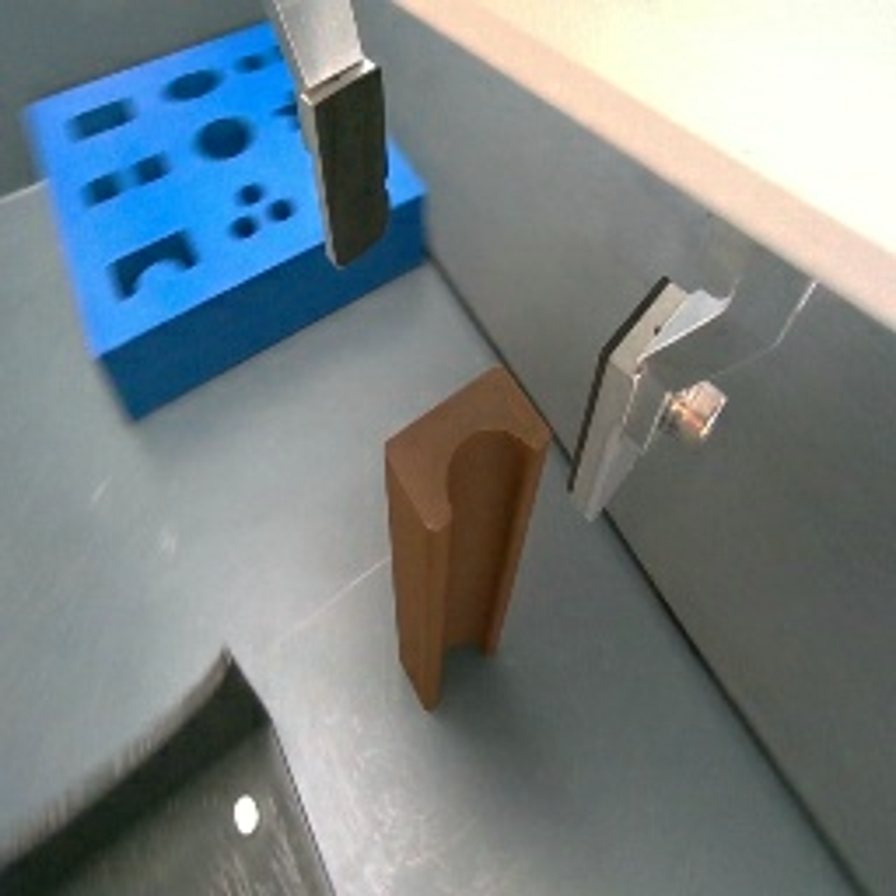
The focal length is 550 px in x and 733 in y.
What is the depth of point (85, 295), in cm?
33.6
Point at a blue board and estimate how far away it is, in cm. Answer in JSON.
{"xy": [183, 201], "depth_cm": 37.6}
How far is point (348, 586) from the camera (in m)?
0.311
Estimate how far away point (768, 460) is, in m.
0.274
